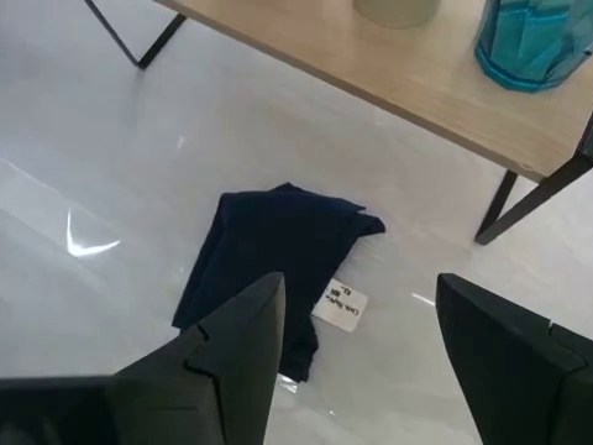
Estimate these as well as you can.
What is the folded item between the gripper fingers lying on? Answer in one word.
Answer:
Floor
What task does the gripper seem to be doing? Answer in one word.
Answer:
Grasping
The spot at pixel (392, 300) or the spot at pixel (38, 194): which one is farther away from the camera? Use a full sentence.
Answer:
Out of the spot at pixel (392, 300) and the spot at pixel (38, 194), the one further from the camera is the spot at pixel (38, 194).
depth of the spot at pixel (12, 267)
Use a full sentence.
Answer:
In camera coordinates, the spot at pixel (12, 267) has a depth of 16.2 inches.
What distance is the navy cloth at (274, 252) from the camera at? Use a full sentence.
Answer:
The camera depth at the navy cloth at (274, 252) is 13.3 inches.
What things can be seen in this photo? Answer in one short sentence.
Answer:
There is a dark navy cloth with a white tag, a wooden shelf with black metal legs, a teal glass container, a pale round object and black gripper fingers.
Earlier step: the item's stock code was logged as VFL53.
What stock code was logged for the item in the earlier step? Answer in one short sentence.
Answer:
The stock code logged was VFL53.
